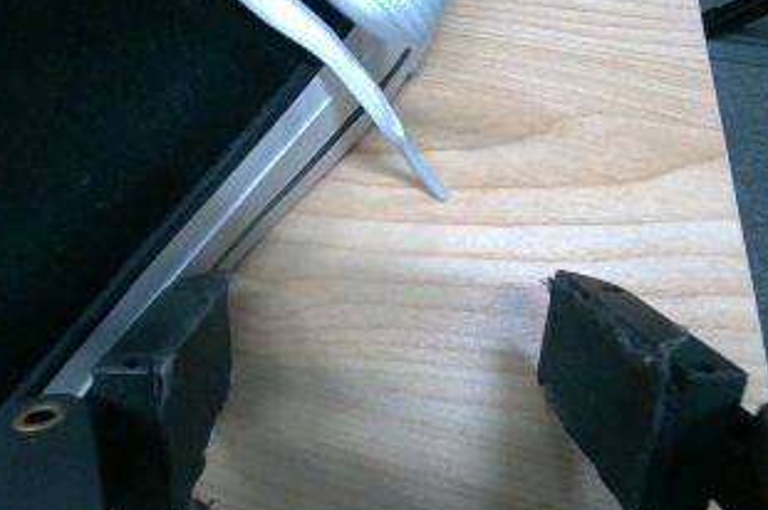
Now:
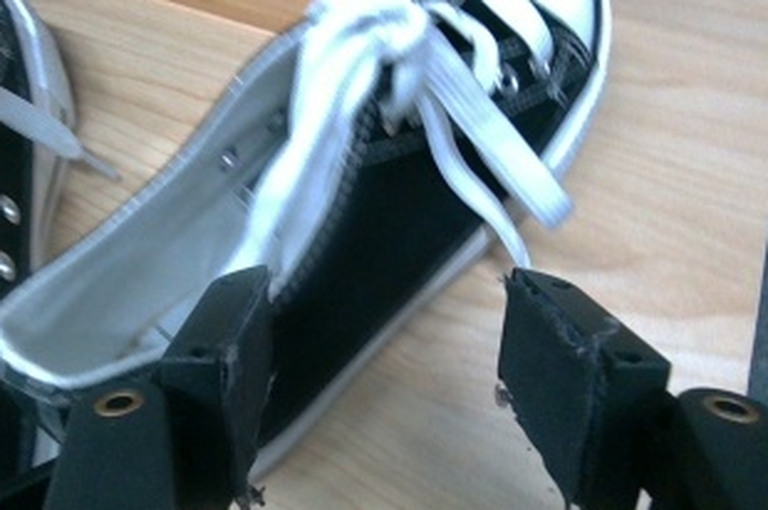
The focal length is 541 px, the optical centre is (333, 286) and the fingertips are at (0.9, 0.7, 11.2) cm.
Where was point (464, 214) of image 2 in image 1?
[278, 47]
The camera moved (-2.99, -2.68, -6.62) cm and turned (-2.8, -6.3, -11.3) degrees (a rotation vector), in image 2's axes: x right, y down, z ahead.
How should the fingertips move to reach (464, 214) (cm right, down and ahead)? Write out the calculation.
Match in image 1: (278, 47)
Lens distortion: small
Corrected for the turn = (278, 47) rotated by (2.8, 6.3, 11.3) degrees = (388, 14)
Parallax in y = 14 − 214 = -200 px
Pixels from centre = 14 − 286 = -272 px
Depth = (focal length × move down − pixels from centre × move ahead) / parallax = (541 × (-2.68) − (-272) × (-6.62)) / (-200) = (-1449.88 − 1800.64) / (-200) = -3250.52 / (-200) = 16.3 cm
Right of the camera = (x − centre x) × depth / focal length = (464 − 333) × 16.3 / 541 = 3.9 cm
Down from the camera = (y − centre y) × depth / focal length = (214 − 286) × 16.3 / 541 = -2.2 cm
Offset = (right, down, depth) − fingertips = (3.9, -2.2, 16.3) − (0.9, 0.7, 11.2) = (3.0, -2.9, 5.1) cm
Would closing now pinch that exact spot? no
